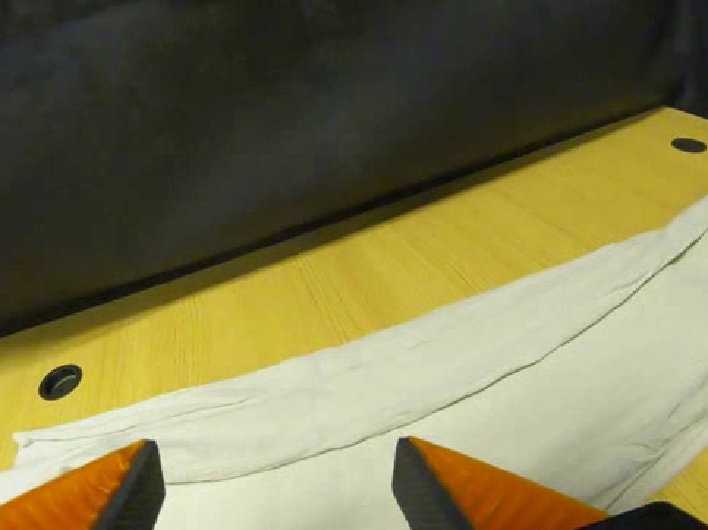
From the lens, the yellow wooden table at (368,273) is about 470 mm away.
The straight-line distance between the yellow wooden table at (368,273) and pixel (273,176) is 146 mm.
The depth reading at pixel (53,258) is 399 mm.
